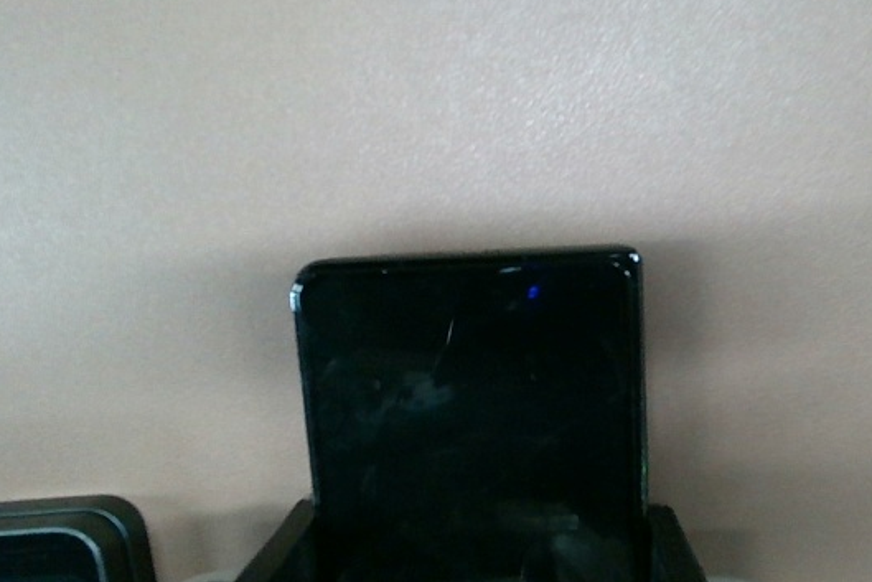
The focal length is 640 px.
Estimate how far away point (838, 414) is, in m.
0.143
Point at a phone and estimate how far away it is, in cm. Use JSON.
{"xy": [475, 393], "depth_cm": 12.4}
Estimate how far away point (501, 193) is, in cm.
13.9
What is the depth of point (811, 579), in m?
0.149
